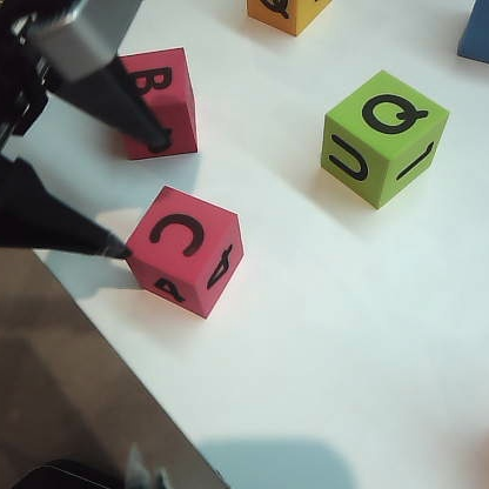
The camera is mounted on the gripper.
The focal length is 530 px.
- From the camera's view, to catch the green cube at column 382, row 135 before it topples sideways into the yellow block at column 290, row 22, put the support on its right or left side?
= left
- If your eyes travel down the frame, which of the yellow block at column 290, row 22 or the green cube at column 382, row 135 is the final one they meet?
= the green cube
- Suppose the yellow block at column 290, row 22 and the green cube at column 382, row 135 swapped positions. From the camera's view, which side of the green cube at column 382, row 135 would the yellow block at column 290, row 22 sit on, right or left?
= right
